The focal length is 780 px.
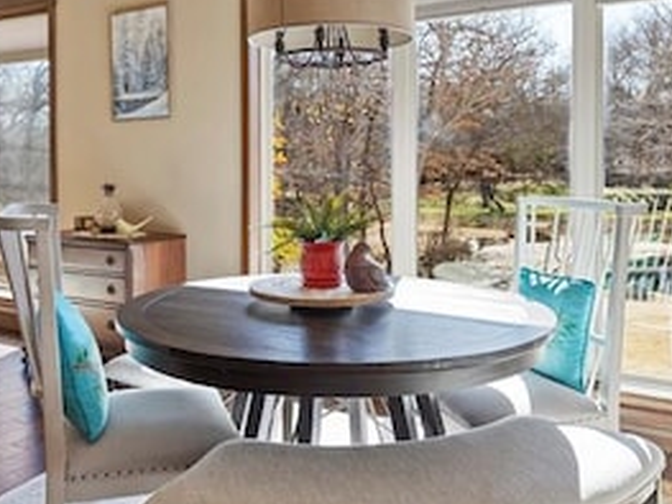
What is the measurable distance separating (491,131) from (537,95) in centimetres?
27

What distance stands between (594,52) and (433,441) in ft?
7.40

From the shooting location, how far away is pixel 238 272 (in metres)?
4.40

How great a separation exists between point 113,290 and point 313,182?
4.11ft

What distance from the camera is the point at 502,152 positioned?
12.2ft

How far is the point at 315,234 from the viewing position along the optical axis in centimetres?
240

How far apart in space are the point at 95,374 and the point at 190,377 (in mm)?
364

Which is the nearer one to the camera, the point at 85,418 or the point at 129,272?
the point at 85,418

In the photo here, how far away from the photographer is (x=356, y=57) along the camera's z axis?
2.58 meters

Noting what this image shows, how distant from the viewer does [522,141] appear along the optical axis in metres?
3.67

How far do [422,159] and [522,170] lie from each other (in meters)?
0.49

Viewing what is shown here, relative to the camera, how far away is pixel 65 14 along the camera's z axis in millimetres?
5028

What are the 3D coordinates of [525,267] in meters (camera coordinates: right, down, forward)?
(0.70, 0.04, 3.01)

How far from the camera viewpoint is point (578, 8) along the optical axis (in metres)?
3.44

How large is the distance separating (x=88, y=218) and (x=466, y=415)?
315 centimetres

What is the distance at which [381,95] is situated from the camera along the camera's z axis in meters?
4.00

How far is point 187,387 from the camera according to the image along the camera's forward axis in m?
2.55

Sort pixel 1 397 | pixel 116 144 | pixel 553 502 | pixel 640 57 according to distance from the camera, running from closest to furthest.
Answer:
pixel 553 502 < pixel 640 57 < pixel 1 397 < pixel 116 144

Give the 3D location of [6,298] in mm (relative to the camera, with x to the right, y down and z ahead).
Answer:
(-2353, 315, 5528)

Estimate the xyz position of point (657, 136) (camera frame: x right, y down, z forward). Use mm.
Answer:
(1364, -502, 3396)

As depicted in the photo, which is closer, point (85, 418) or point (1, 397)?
point (85, 418)

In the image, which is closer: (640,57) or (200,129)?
(640,57)

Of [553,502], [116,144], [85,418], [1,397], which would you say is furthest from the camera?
[116,144]
